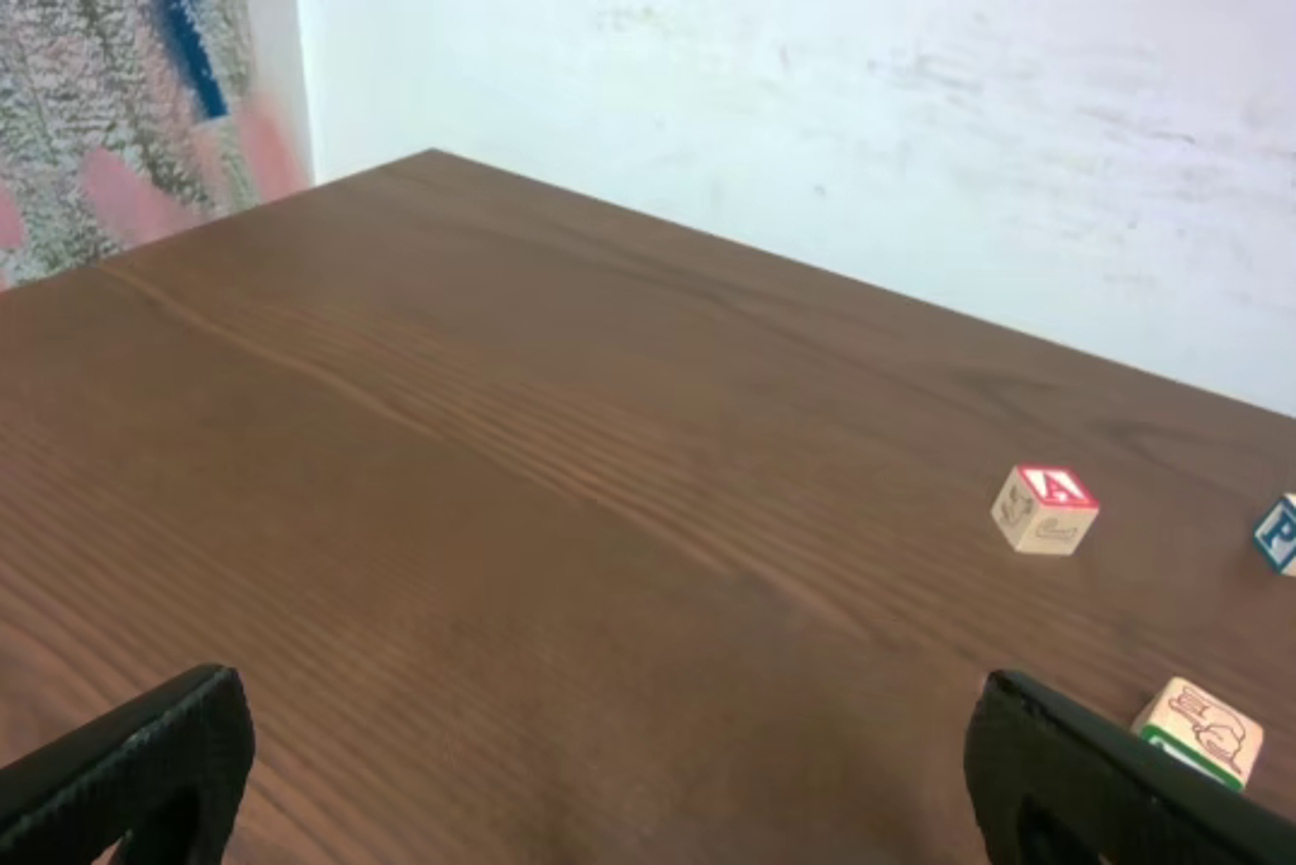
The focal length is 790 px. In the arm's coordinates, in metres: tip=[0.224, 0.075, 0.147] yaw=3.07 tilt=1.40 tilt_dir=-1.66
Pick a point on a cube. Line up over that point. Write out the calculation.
Cube: at (1188, 724)
Spot straight below the gripper: below the picture
Error right in the picture ≈ 0.218 m
Error up in the picture ≈ 0.098 m
Picture right, in the arm's axes = (cos(yaw), sin(yaw)) = (cos(3.07), sin(3.07)) = (-0.997, 0.072)
Picture up, in the arm's axes = (-sin(yaw), cos(yaw)) = (-0.072, -0.997)
Move = error right · picture right + error up · picture up = 0.218 · (-0.997, 0.072) + 0.098 · (-0.072, -0.997) = (-0.224, -0.082) m
Goal = tip + move = (0.224, 0.075) + (-0.224, -0.082) = (0.000, -0.007) m
Length of the move = √((-0.224)² + (-0.082)²) = 0.239 m
Lined up before moving (within 0.02 m)? 0.239 ≥ 0.02, so no
